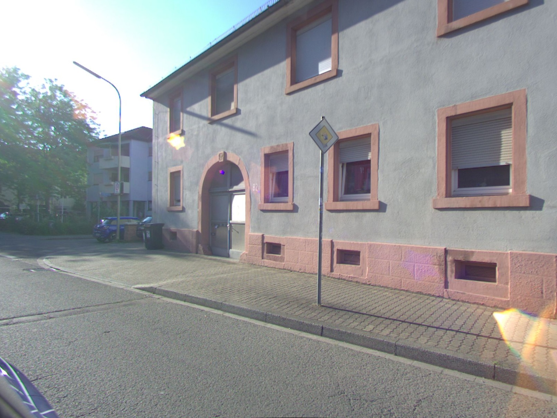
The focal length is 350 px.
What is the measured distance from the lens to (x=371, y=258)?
22.8 ft

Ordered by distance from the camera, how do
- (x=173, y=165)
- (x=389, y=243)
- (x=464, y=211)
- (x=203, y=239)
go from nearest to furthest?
(x=464, y=211), (x=389, y=243), (x=203, y=239), (x=173, y=165)

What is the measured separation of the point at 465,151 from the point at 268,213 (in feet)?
17.3

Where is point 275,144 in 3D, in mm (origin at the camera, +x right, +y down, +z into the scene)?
(-73, -1713, 9475)

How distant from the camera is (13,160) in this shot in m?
39.0

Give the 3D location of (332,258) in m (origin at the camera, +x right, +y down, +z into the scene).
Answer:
(1.22, 1.08, 7.71)

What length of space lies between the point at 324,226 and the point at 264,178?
8.56 feet

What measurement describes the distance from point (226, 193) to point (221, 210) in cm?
69

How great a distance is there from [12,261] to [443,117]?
1358cm

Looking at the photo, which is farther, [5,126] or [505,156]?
[5,126]

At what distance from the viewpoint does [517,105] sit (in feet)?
16.7

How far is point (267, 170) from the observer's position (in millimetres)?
9863

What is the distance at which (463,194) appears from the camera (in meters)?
5.87

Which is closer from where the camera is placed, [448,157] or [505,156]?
[505,156]

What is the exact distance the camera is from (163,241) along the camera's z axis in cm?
1502

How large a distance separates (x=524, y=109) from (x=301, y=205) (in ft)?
16.3

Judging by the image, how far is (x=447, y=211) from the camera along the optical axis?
5845 mm

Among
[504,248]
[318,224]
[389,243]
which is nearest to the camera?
[504,248]

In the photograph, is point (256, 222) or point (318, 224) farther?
point (256, 222)

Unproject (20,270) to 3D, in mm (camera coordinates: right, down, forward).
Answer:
(-7156, 1668, 10035)

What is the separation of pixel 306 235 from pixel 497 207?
4247mm

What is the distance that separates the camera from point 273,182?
9.96 meters

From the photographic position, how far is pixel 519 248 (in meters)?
4.96
